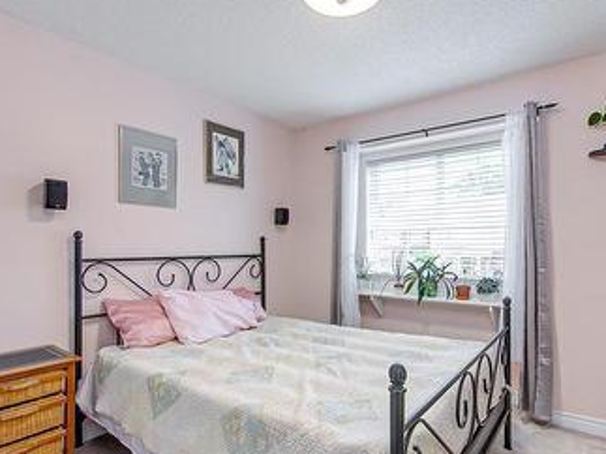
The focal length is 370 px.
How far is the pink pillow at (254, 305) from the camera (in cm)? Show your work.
Endpoints: (236, 287), (264, 320)
Actual size: about 35.5 cm
Apparent size = sqrt((264 - 236)^2 + (320 - 287)^2) = 43 px
Distance from the camera = focal length * actual size / apparent size = 370 * 35.5 / 43 = 305.5 cm
